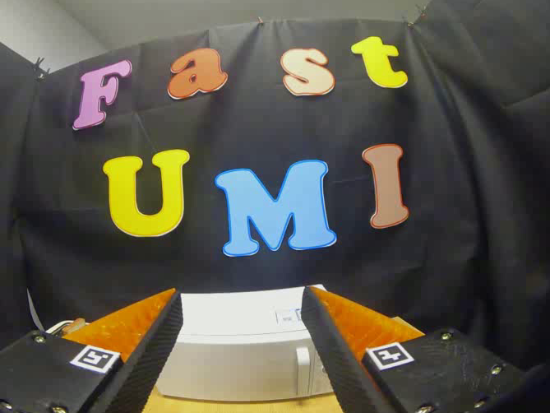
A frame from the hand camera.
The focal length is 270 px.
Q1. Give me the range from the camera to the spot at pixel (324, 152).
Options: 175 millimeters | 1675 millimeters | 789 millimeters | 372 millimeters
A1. 789 millimeters

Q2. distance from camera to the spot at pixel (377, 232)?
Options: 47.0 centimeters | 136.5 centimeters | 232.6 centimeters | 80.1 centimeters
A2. 80.1 centimeters

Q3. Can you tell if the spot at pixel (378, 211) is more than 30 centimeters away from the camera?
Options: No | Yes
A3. Yes

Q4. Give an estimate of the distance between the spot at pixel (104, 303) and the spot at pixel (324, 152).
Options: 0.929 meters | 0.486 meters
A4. 0.929 meters

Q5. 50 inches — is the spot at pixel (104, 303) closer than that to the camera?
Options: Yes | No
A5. Yes

